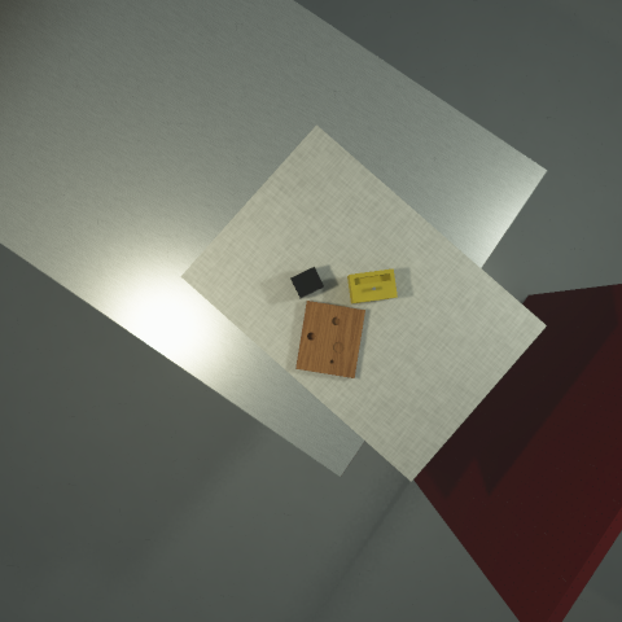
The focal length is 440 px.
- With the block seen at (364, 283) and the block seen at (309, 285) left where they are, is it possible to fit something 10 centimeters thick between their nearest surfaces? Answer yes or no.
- No
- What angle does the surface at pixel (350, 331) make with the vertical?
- 90°
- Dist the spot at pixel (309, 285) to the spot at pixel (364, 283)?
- 10 centimeters
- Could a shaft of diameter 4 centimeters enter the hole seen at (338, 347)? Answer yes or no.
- No
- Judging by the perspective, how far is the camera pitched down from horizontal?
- 87°
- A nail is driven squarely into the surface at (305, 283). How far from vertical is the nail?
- 0°
